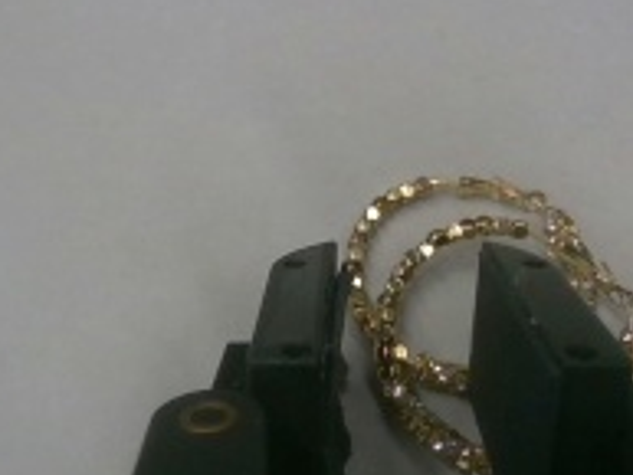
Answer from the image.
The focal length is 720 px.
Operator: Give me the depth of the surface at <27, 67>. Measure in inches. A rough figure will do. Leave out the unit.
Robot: 6
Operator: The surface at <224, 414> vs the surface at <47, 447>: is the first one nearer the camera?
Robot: Yep
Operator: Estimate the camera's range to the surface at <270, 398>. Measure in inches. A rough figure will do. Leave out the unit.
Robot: 3
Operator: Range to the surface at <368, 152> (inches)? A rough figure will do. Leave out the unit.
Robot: 6
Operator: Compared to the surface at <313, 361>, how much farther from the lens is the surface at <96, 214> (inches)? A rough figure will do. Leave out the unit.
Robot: 2
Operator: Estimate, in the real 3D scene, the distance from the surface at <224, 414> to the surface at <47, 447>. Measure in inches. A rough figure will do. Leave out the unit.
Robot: 2
